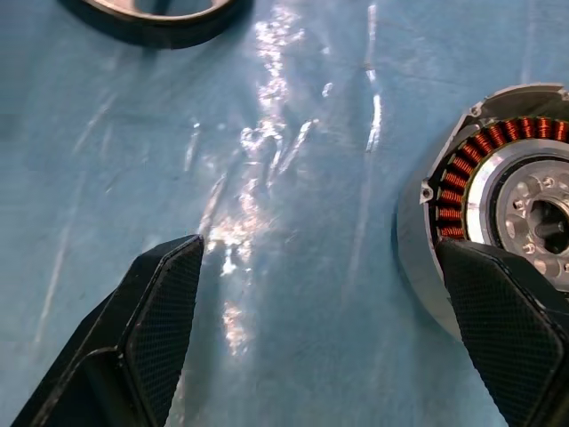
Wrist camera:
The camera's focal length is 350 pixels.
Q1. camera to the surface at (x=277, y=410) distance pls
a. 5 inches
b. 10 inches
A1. a

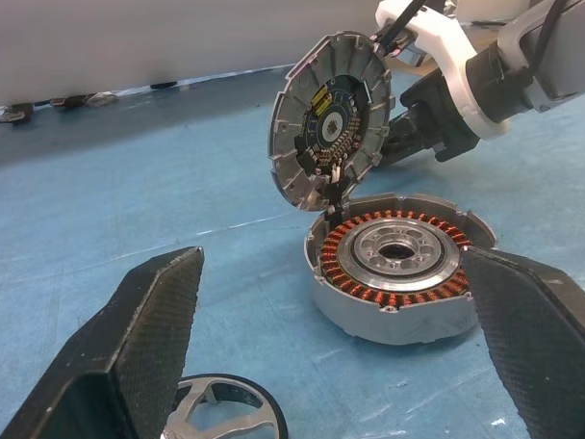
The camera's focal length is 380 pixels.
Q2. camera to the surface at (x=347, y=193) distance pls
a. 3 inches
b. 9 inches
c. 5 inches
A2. b

